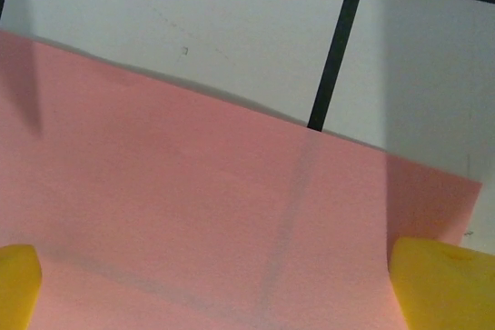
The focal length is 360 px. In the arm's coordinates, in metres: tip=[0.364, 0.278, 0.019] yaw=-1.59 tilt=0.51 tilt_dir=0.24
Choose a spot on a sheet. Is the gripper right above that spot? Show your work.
Sheet: at (168, 215)
Where the gripper would land: (215, 251)
Error right in the picture ≈ -0.013 m
Error up in the picture ≈ 0.011 m
Picture right, in the arm's axes = (cos(yaw), sin(yaw)) = (cos(-1.59), sin(-1.59)) = (-0.019, -1.000)
Picture up, in the arm's axes = (-sin(yaw), cos(yaw)) = (1.000, -0.019)
Move = error right * picture right + error up * picture up = -0.013 * (-0.019, -1.000) + 0.011 * (1.000, -0.019) = (0.011, 0.013) m
New position = tip + move = (0.364, 0.278) + (0.011, 0.013) = (0.375, 0.291) m
Distance to move = sqrt(0.011^2 + 0.013^2) = 0.017 m
Lined up (within 0.02 m)? 0.017 < 0.02, so yes
